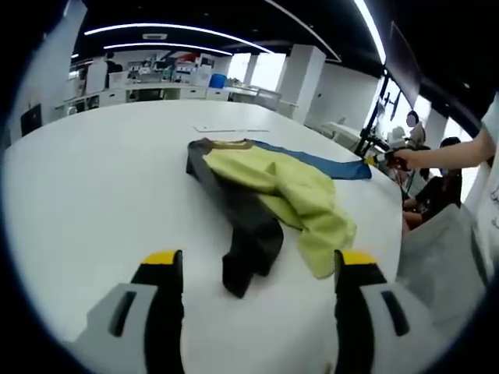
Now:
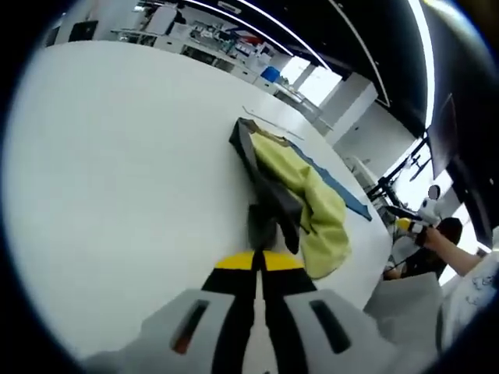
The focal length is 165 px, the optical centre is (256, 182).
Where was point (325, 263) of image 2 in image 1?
[328, 257]
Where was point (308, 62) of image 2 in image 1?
[249, 54]
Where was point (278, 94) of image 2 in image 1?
[233, 96]
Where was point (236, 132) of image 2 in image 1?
[188, 160]
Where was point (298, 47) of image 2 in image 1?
[233, 44]
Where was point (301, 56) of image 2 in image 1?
[239, 51]
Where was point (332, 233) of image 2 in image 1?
[324, 223]
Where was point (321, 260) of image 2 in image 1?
[323, 256]
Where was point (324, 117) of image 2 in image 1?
[285, 98]
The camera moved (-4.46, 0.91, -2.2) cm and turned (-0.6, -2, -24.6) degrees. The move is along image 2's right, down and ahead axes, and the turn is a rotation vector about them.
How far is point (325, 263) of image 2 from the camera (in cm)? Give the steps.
Match in image 1: (328, 257)
Lens distortion: too large to triangulate
Depth by eye: about 19.4 cm
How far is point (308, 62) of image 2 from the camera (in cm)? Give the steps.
Match in image 1: (249, 54)
Lens distortion: too large to triangulate
Depth by eye: about 540.0 cm
